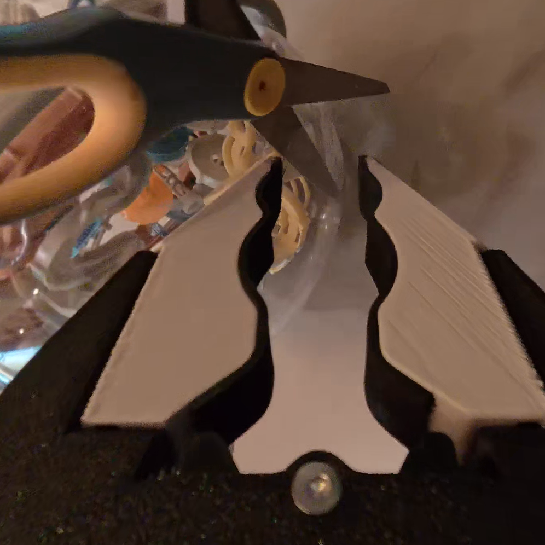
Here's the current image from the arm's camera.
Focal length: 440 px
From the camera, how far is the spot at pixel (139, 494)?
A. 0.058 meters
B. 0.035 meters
A

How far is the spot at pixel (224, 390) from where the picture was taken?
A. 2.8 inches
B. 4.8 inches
A

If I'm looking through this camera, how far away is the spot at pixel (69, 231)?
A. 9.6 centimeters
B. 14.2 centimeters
B

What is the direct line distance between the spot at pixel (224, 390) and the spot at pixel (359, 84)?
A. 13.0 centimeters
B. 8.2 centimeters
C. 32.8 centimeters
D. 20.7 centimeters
A

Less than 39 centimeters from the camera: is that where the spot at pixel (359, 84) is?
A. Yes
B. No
A

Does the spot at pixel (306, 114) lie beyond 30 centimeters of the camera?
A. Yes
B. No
B

